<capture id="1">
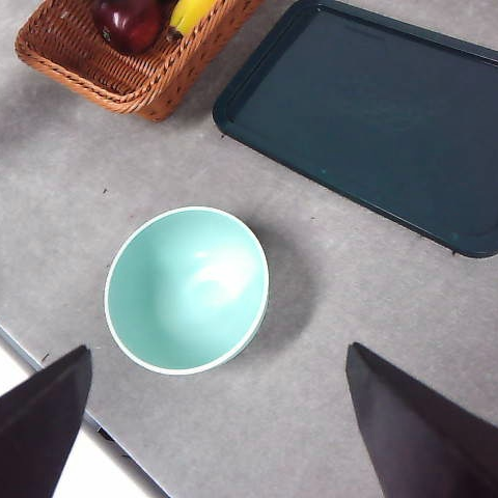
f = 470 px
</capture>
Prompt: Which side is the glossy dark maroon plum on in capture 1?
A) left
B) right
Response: A)

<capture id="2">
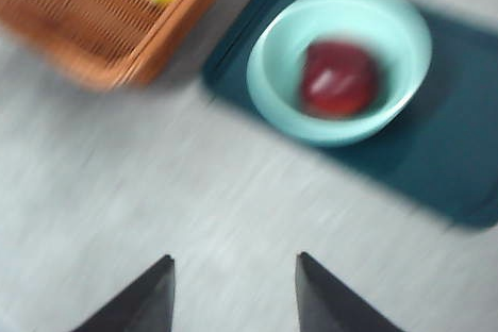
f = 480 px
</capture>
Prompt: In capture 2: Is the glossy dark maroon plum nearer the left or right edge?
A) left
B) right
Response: B)

